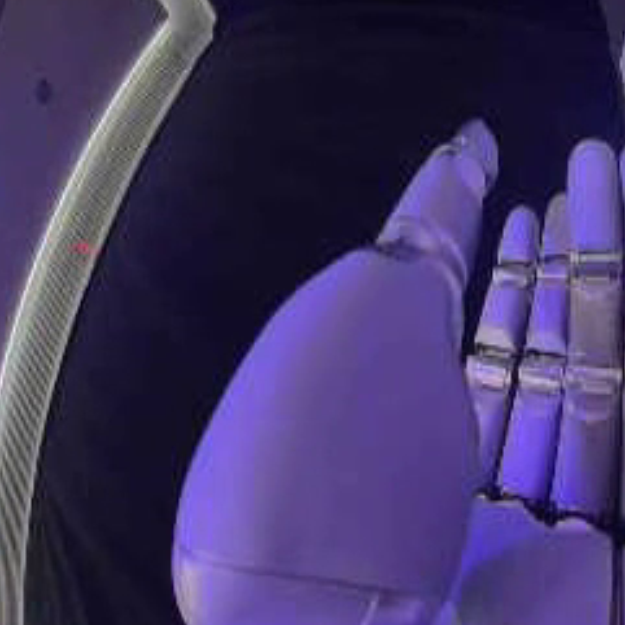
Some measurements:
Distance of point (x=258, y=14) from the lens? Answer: Relative to the camera, point (x=258, y=14) sits at a depth of 1621mm.
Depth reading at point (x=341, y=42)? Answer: Point (x=341, y=42) lies at roughly 1170mm from the camera.
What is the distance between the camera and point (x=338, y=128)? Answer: The camera sees point (x=338, y=128) at a depth of 1006mm.
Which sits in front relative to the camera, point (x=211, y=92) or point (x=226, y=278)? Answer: Of point (x=211, y=92) and point (x=226, y=278), the shallower in depth is point (x=226, y=278).
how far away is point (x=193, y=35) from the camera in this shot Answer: Looking through the camera, point (x=193, y=35) is about 1727mm away.
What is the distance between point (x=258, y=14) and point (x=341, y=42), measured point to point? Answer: From point (x=258, y=14) to point (x=341, y=42) it is 753mm.
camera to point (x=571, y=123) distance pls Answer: Relative to the camera, point (x=571, y=123) sits at a depth of 650mm.
